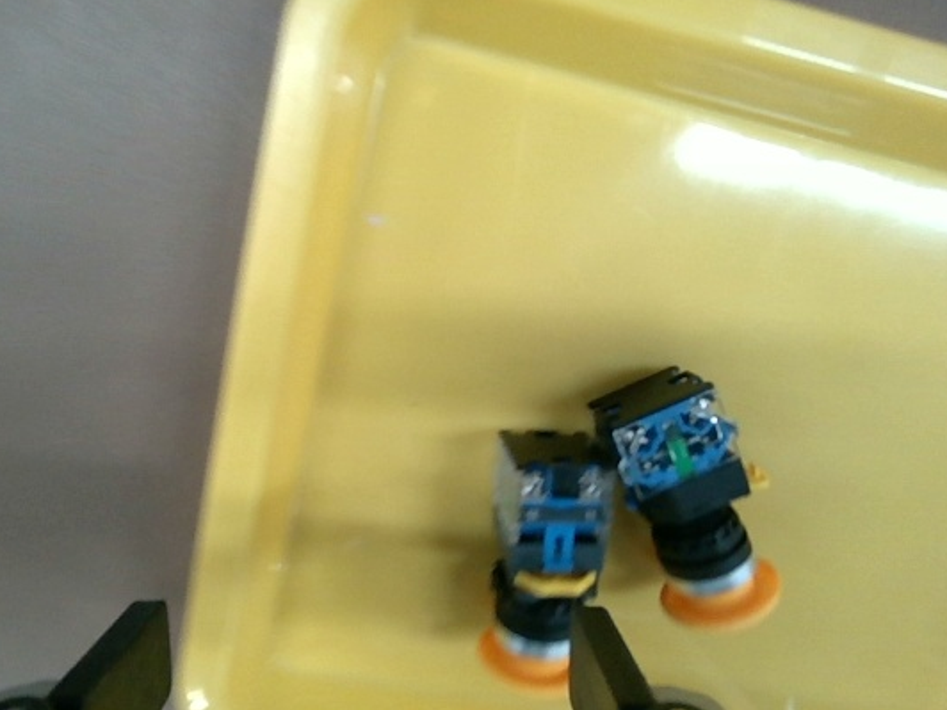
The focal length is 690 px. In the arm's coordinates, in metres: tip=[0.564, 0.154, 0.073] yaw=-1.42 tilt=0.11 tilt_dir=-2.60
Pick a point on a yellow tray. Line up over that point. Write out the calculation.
Yellow tray: at (312, 299)
Where the gripper would land: (380, 503)
Gap right in the image ≈ -0.019 m
Gap up in the image ≈ 0.071 m
Image right, in the arm's axes = (cos(yaw), sin(yaw)) = (cos(-1.42), sin(-1.42)) = (0.150, -0.989)
Image up, in the arm's axes = (-sin(yaw), cos(yaw)) = (0.989, 0.150)
Move = gap right · image right + gap up · image up = -0.019 · (0.150, -0.989) + 0.071 · (0.989, 0.150) = (0.067, 0.029) m
New position = tip + move = (0.564, 0.154) + (0.067, 0.029) = (0.631, 0.183) m
Distance to move = √(0.067² + 0.029²) = 0.073 m
Lined up before the move (within 0.02 m)? 0.073 ≥ 0.02, so no
